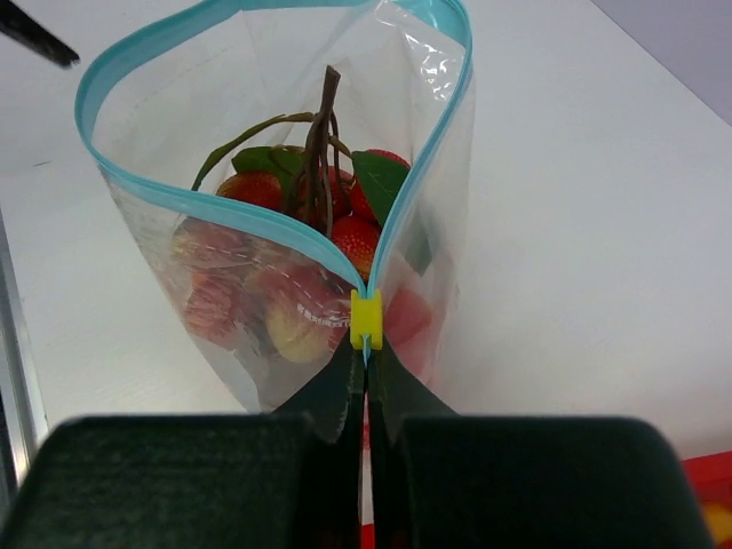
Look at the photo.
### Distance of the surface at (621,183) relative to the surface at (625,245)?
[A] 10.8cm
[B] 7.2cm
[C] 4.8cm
B

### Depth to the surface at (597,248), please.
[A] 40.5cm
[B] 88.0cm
A

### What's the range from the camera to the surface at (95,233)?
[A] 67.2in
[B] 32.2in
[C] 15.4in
C

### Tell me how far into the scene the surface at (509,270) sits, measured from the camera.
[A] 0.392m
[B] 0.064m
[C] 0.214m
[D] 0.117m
A

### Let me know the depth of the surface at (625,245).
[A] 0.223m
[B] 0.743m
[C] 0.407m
C

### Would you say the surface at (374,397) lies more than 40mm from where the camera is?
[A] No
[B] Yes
B

